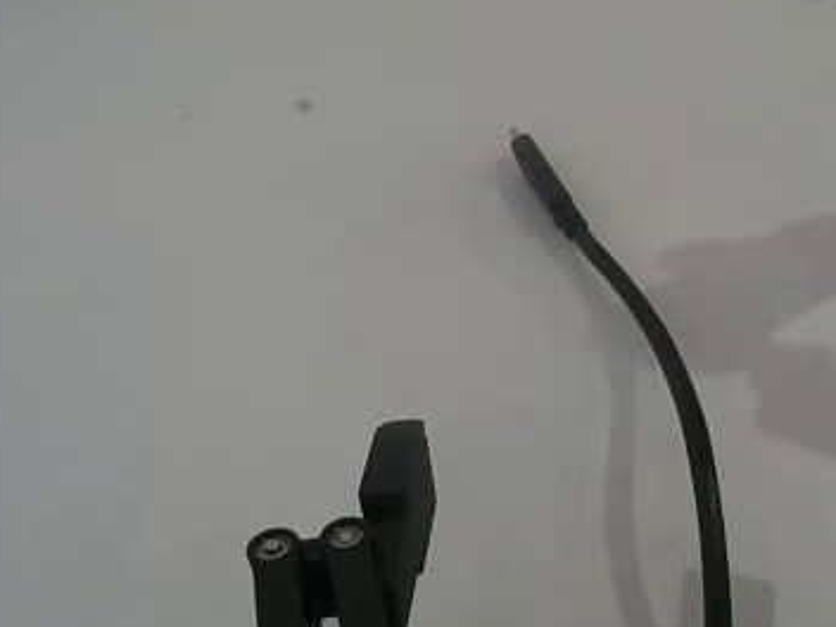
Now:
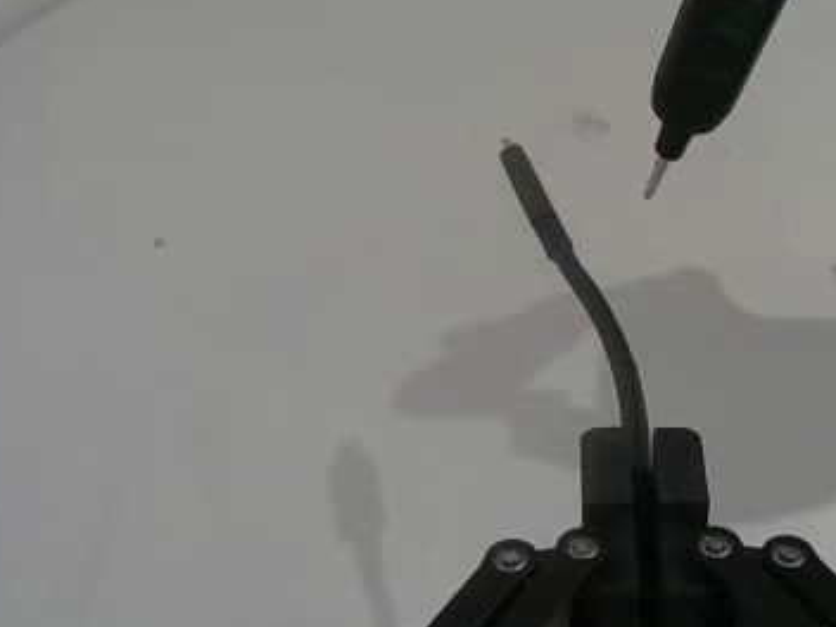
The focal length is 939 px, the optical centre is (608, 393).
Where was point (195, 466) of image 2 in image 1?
[334, 395]
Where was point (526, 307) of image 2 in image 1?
[777, 230]
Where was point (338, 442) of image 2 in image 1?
[519, 384]
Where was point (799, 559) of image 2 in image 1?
on the gripper
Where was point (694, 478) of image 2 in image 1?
on the gripper
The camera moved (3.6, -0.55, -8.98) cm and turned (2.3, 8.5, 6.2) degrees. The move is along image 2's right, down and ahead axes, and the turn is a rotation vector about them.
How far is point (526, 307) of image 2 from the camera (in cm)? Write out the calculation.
Same point in image 1: (777, 230)
Lens distortion: small
Corrected for the turn = (777, 230) rotated by (-2.3, -8.5, -6.2) degrees = (619, 261)
Shift in x = 619 - 526 = 93 px
Pixels from centre = 619 - 608 = 11 px
Depth = (focal length * move right - pixels from centre * move ahead) / shift = (939 * 3.6 - 11 * (-8.98)) / 93 = (3380.4 - (-98.78)) / 93 = 3479.18 / 93 = 37.4 cm
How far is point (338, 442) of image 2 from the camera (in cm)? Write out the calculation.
Same point in image 1: (519, 384)
Lens distortion: small
Corrected for the turn = (519, 384) rotated by (-2.3, -8.5, -6.2) degrees = (377, 440)
Shift in x = 377 - 338 = 39 px
Pixels from centre = 377 - 608 = -231 px
Depth = (focal length * move right - pixels from centre * move ahead) / shift = (939 * 3.6 - (-231) * (-8.98)) / 39 = (3380.4 - 2074.38) / 39 = 1306.02 / 39 = 33.5 cm
